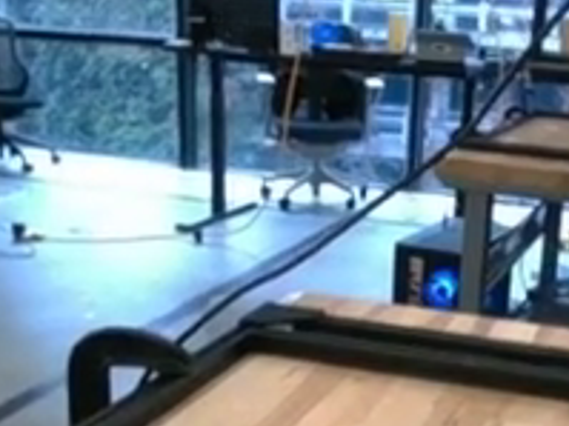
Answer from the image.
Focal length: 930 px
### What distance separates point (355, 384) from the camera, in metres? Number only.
0.77

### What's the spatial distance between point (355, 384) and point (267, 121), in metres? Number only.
4.45

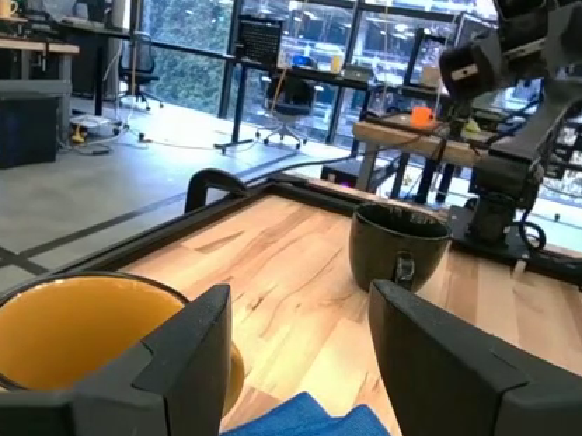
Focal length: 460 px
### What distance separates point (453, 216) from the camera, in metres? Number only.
0.81

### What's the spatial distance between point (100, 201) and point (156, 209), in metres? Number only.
0.36

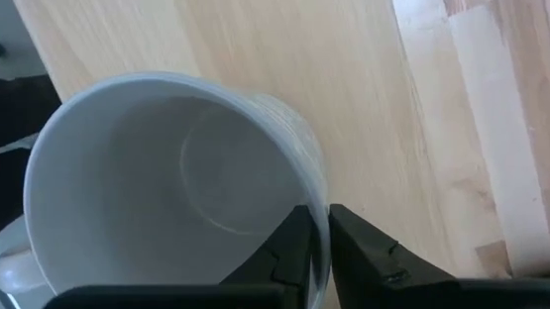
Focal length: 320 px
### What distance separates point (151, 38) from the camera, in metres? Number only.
0.18

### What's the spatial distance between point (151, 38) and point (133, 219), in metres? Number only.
0.10

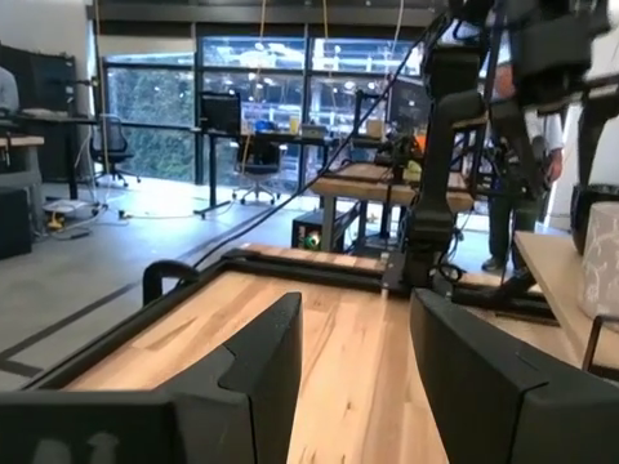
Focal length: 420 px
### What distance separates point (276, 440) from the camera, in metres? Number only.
0.07

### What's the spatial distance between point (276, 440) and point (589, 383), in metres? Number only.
0.05

